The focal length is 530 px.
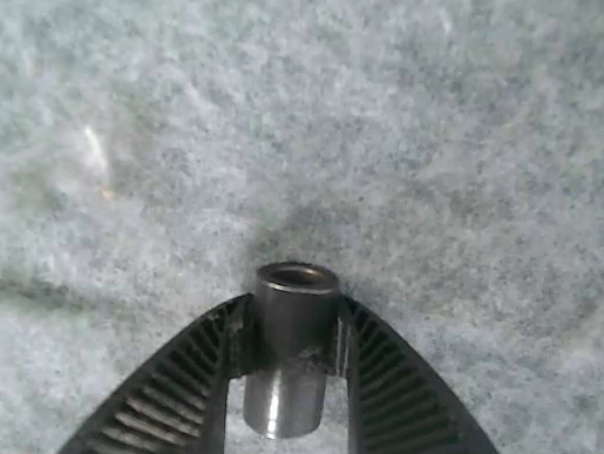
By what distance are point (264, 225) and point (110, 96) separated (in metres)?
0.040

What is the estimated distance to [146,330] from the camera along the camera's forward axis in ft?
0.409

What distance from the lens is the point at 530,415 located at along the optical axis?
0.126 meters

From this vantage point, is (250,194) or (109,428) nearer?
(109,428)

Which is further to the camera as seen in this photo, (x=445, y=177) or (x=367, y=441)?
(x=445, y=177)

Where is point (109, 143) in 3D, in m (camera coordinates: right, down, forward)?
(-0.039, -0.017, 0.111)

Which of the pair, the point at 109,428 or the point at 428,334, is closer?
the point at 109,428

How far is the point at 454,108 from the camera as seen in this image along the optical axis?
0.104 meters

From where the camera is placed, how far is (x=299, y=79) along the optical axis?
10.4 cm

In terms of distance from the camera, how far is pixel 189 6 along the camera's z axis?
3.99 inches

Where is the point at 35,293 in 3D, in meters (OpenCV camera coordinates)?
(-0.060, 0.015, 0.123)

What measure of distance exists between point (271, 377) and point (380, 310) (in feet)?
0.094

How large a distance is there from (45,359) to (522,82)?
0.123m

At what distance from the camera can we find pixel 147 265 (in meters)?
0.120

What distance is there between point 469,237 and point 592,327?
36 mm

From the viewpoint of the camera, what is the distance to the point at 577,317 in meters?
0.117

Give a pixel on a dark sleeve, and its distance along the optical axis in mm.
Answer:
(291, 350), 109 mm

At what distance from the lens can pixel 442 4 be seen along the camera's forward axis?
98mm
